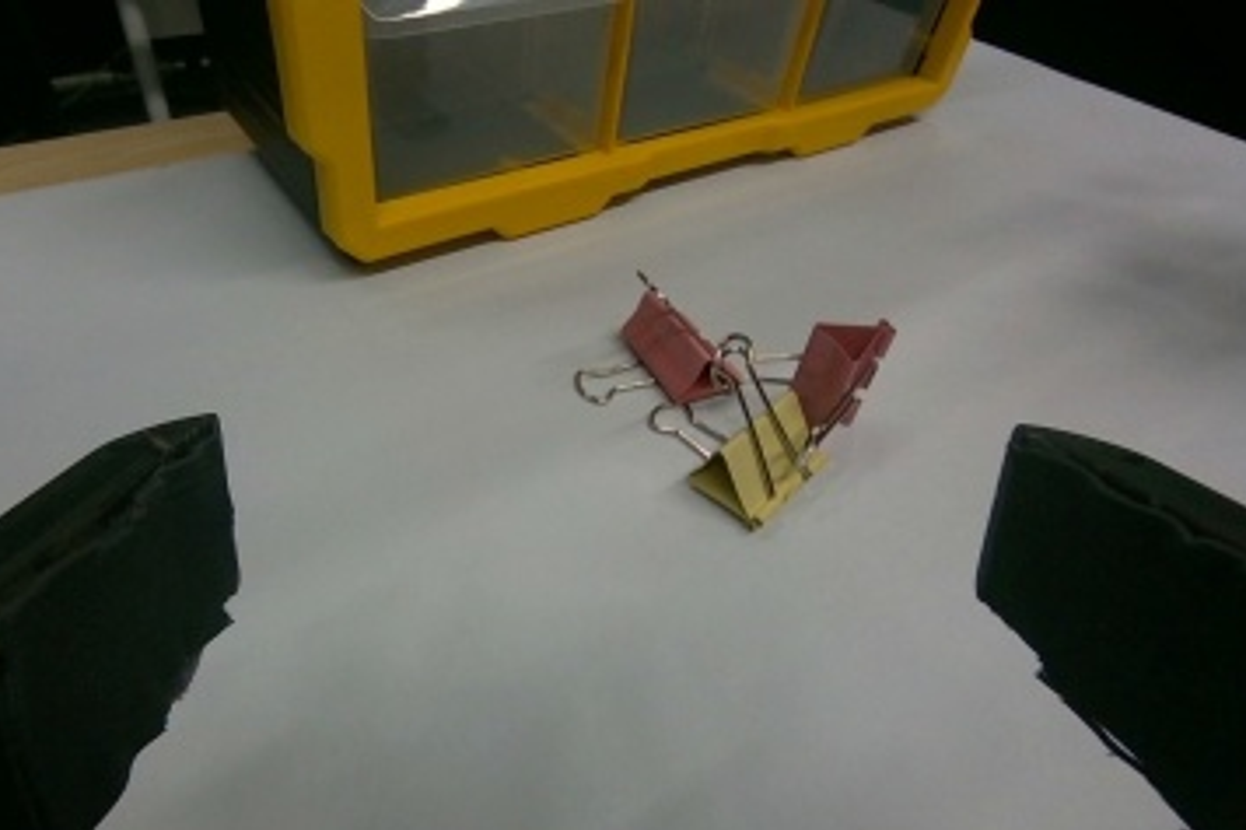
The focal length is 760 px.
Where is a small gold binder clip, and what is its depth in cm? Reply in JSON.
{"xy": [761, 464], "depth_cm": 23.3}
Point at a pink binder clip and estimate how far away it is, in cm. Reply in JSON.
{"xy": [677, 355], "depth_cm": 26.7}
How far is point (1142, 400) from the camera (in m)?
0.293
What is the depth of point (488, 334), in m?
0.291
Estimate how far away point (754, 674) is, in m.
0.199
